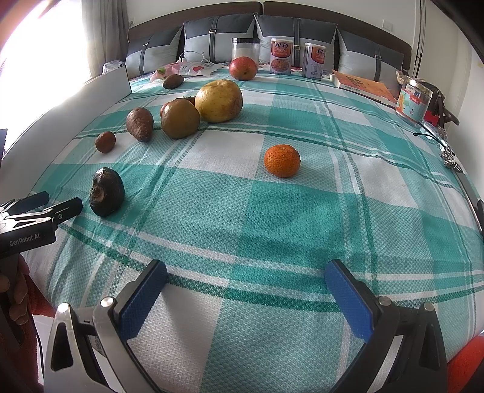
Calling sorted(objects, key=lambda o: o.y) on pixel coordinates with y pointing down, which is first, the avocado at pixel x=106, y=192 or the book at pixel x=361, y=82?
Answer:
The book.
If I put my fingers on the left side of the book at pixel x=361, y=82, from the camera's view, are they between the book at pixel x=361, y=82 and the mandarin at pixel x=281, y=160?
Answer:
Yes.
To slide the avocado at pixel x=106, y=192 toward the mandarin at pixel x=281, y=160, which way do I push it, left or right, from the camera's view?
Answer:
Right.
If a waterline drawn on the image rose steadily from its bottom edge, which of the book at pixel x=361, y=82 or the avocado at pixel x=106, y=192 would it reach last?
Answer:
The book.
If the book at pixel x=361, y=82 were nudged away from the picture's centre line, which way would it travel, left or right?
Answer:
Right.
